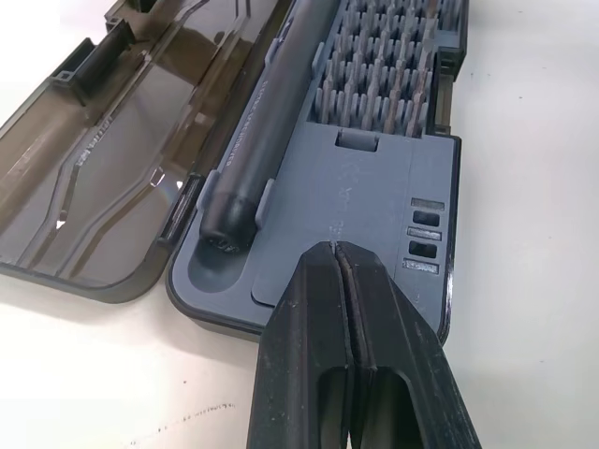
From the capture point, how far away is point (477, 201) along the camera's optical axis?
0.126m

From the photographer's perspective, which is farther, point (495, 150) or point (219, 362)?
point (495, 150)

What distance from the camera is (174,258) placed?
109mm

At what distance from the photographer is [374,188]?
112 mm

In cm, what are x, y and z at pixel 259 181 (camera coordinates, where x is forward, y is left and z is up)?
(10.8, 1.1, 1.3)

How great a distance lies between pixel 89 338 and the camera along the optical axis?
0.108m

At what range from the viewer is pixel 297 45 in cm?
13.7

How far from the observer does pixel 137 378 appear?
0.102m

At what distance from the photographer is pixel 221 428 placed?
9.4 cm

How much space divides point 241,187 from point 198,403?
60 mm

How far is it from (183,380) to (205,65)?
130 millimetres

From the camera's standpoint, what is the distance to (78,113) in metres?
0.153

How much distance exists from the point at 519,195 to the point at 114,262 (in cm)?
13.6

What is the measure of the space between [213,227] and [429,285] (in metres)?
0.058

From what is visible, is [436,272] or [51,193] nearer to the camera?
[436,272]

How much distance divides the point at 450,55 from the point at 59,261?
0.159m

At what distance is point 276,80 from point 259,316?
0.080 m

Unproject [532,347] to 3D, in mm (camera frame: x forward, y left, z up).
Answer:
(101, -64, -33)

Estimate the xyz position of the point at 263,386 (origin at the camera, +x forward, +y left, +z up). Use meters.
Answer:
(0.056, 0.005, -0.025)

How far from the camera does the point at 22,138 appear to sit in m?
0.140

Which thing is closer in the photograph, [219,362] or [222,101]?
[219,362]
